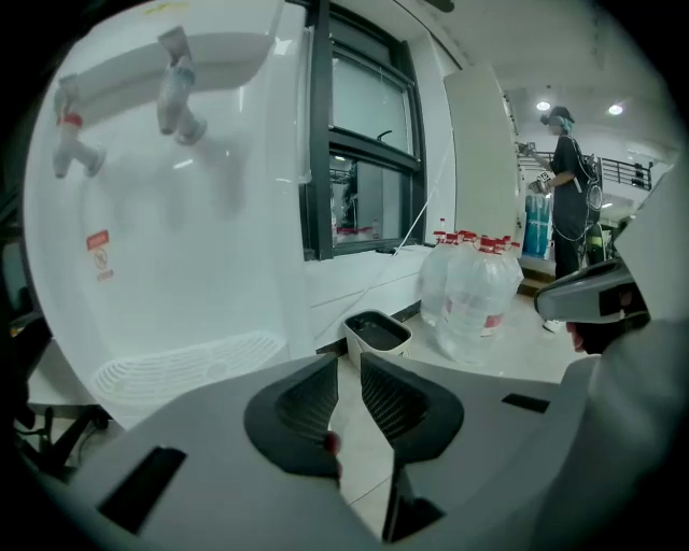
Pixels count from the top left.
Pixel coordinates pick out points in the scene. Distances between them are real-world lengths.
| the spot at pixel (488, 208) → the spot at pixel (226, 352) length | 1.335 meters |
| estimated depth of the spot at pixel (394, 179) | 1.245 meters |
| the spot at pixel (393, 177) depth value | 1.228 meters |
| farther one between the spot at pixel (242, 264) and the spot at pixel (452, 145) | the spot at pixel (452, 145) |
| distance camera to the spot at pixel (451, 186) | 0.957 meters |
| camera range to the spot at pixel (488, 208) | 0.800 meters |
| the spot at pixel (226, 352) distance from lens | 0.121 meters |
